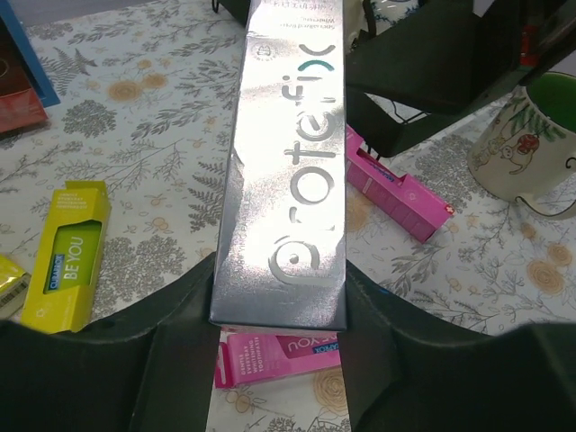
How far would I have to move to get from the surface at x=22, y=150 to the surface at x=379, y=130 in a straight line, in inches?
15.1 inches.
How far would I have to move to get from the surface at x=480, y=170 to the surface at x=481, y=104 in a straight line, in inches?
10.3 inches.
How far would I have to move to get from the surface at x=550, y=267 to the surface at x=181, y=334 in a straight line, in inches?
17.0 inches.
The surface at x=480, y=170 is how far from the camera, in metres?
0.420 metres.
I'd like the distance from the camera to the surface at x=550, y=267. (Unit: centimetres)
37.8 centimetres.
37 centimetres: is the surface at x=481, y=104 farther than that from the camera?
No.
